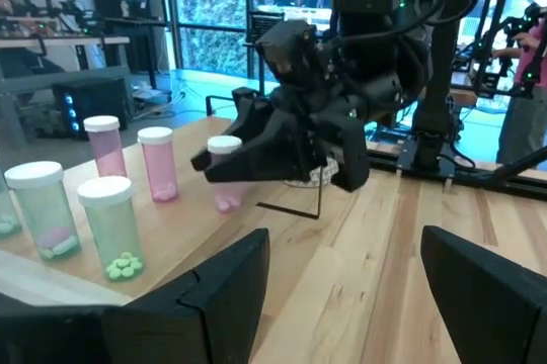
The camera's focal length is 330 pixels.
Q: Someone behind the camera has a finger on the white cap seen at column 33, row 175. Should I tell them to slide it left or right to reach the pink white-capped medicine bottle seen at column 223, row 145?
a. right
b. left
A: a
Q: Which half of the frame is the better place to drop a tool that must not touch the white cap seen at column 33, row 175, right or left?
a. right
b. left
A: a
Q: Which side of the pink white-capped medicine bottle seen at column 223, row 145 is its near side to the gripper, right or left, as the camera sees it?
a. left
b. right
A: b
